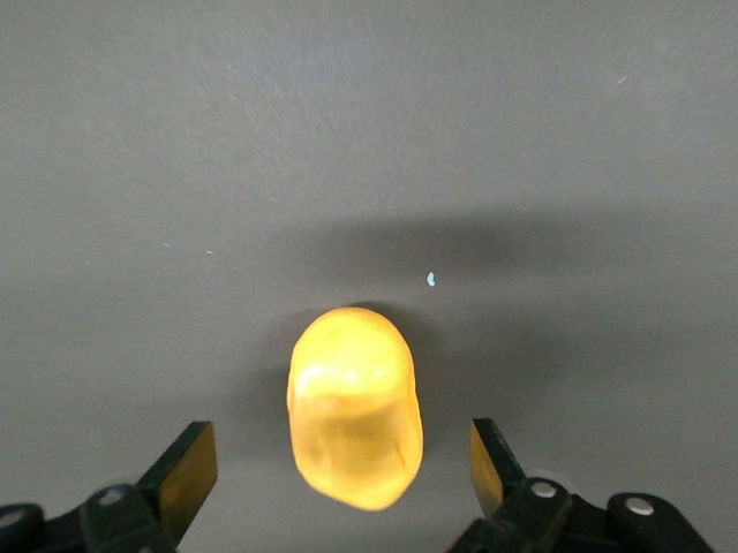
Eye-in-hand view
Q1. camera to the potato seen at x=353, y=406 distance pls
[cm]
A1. 17.6 cm

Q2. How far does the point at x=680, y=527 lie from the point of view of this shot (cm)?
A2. 9.2 cm

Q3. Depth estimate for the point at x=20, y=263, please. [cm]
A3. 21.2 cm

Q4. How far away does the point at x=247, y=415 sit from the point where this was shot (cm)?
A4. 23.2 cm

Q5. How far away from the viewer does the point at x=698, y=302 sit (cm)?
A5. 22.0 cm

